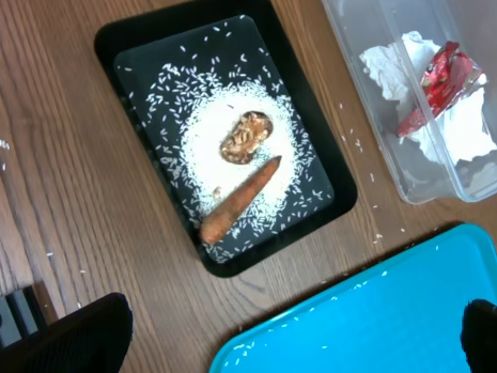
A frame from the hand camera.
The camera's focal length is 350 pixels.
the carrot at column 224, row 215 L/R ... left
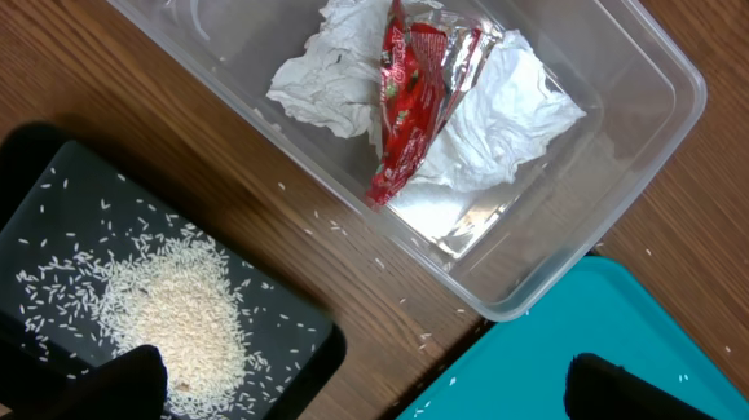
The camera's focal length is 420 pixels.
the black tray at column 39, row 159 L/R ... left
